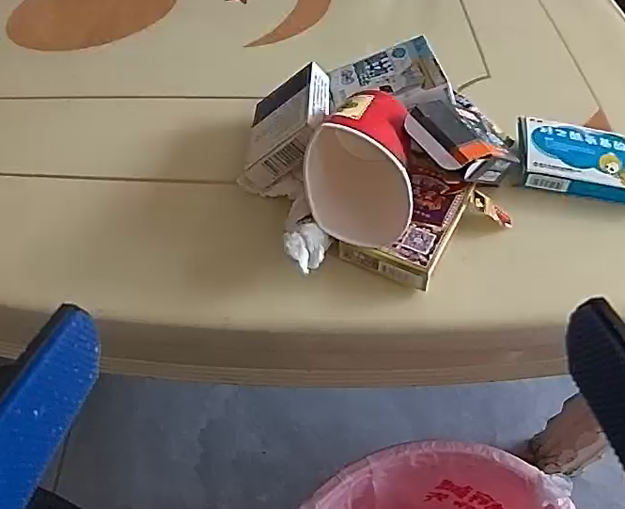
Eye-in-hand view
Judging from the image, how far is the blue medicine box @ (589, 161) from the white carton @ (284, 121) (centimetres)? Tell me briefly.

Estimated: 22.8 cm.

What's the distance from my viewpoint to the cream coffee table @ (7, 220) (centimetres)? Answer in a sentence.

The camera is 38.8 cm from the cream coffee table @ (7, 220).

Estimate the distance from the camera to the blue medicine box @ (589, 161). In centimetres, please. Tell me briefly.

About 39.3 cm.

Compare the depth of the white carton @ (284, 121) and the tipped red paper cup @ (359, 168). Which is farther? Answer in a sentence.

That's the white carton.

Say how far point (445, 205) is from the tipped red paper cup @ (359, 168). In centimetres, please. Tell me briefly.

Approximately 8.1 cm.

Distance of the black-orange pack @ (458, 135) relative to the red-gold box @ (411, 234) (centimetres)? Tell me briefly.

Roughly 6.7 cm.

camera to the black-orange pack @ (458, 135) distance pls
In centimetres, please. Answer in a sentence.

The depth is 32.9 cm.

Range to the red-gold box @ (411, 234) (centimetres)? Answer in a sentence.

The depth is 35.4 cm.

